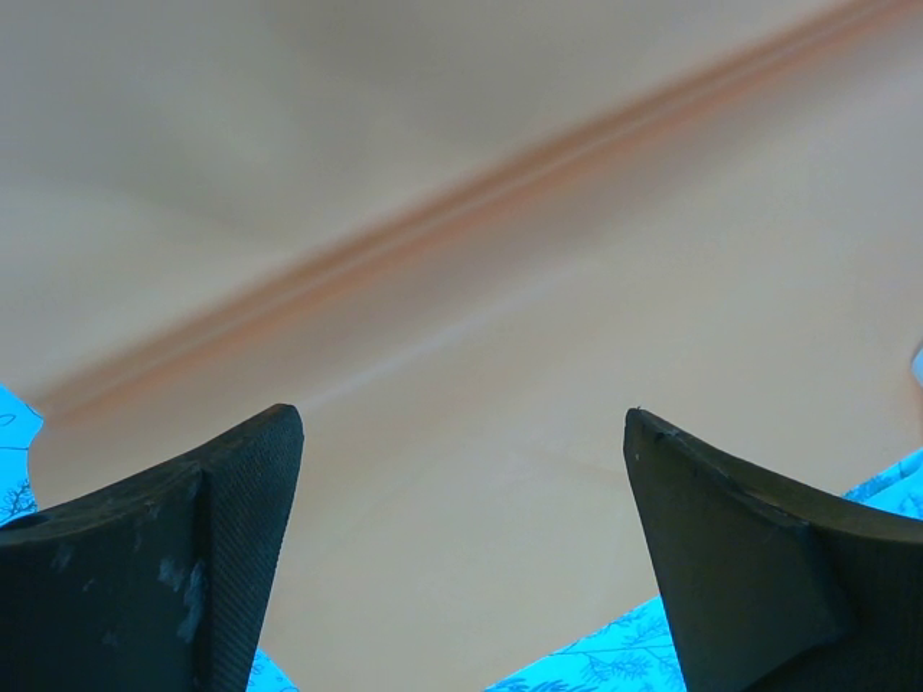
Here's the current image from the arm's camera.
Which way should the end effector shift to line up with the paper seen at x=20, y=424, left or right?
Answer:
left
